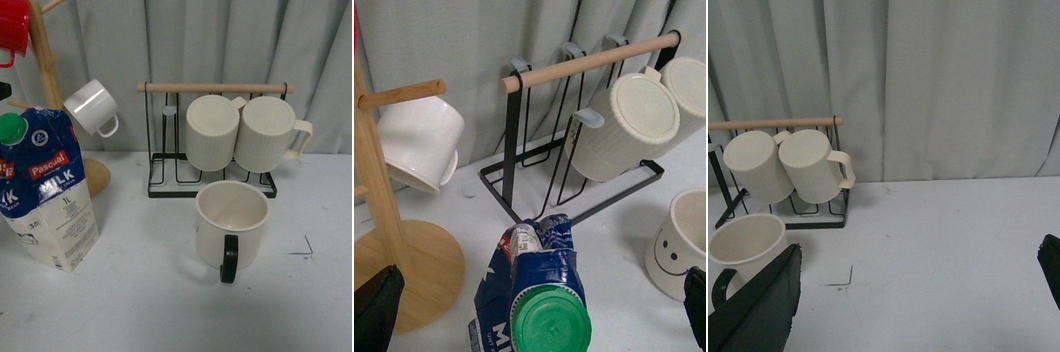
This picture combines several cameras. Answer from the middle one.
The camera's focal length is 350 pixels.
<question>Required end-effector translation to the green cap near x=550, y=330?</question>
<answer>Right 0.008m, down 0.039m and forward 0.009m</answer>
